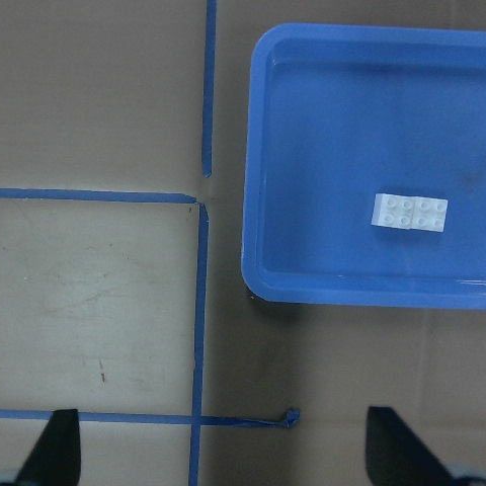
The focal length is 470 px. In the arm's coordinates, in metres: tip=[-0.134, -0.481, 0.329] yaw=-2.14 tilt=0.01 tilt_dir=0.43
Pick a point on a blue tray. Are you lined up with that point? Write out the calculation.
Blue tray: at (362, 111)
Where the gripper would land: (204, 267)
Gap right in the picture ~ 0.162 m
Gap up in the picture ~ 0.158 m
Picture right, in the arm's axes = (cos(yaw), sin(yaw)) = (cos(-2.14), sin(-2.14)) = (-0.539, -0.842)
Picture up, in the arm's axes = (-sin(yaw), cos(yaw)) = (0.842, -0.539)
Move = gap right * picture right + gap up * picture up = 0.162 * (-0.539, -0.842) + 0.158 * (0.842, -0.539) = (0.046, -0.222) m
Target = tip + move = (-0.134, -0.481) + (0.046, -0.222) = (-0.088, -0.703) m
Distance to move = sqrt(0.046**2 + (-0.222)**2) = 0.227 m
Lined up (within 0.02 m)? 0.227 >= 0.02, so no
